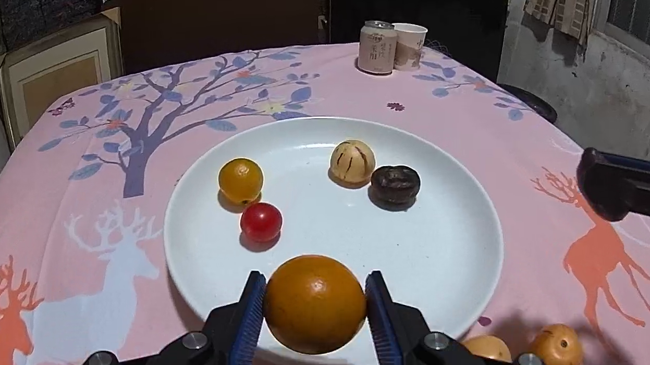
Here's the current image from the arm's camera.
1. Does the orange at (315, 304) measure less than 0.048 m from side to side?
Yes.
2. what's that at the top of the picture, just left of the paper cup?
it's a small drink can.
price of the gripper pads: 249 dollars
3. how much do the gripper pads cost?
249 dollars
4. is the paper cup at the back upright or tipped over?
upright
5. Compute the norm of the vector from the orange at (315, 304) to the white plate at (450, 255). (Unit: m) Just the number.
0.169
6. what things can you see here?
there's a white plate with small round fruits and a dark wrinkled item, an orange fruit in a gripper, a can, a paper cup and a pink patterned tablecloth.
